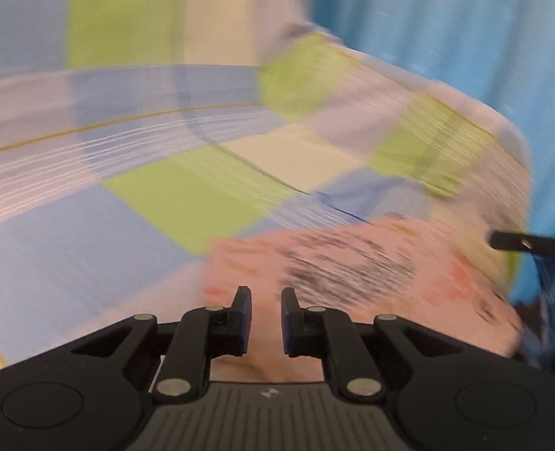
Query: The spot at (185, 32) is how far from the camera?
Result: 40.1 centimeters
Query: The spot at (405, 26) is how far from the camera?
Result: 58.5 centimeters
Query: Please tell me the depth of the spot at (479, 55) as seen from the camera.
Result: 54.5 centimeters
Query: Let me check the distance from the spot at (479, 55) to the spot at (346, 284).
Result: 65.0 centimeters
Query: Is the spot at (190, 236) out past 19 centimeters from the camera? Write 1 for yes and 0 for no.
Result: 1
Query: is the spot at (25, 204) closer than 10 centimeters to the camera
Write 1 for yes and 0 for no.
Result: 0
